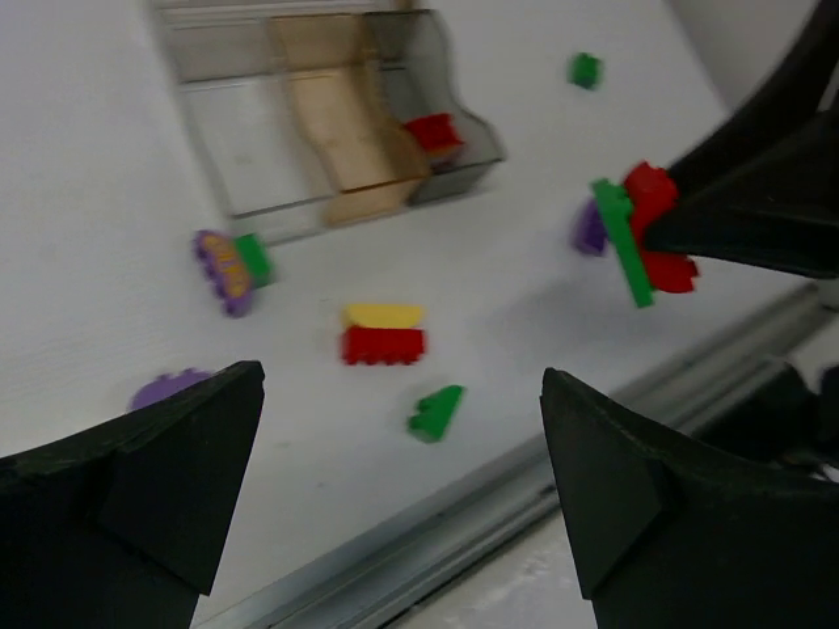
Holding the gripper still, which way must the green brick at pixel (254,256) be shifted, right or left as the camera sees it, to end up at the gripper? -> right
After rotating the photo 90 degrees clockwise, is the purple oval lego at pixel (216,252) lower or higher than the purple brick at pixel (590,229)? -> higher
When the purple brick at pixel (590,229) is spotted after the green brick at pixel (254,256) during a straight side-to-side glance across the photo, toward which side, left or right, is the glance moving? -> right
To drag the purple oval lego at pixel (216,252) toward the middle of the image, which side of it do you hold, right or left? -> right
